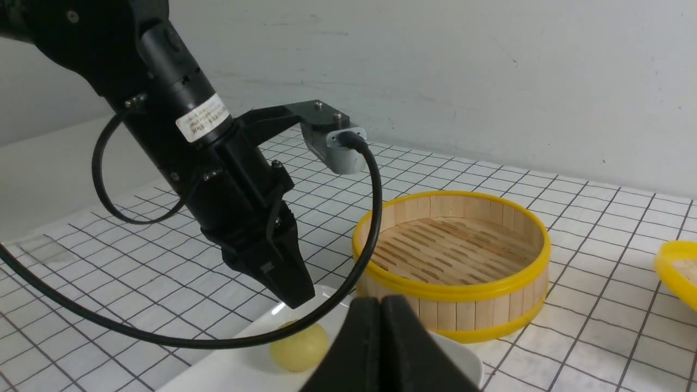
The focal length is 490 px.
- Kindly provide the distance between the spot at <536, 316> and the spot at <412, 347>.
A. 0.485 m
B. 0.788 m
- A. 0.485 m
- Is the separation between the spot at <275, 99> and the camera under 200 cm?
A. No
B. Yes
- B. Yes
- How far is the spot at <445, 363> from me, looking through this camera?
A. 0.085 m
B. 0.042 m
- A. 0.085 m
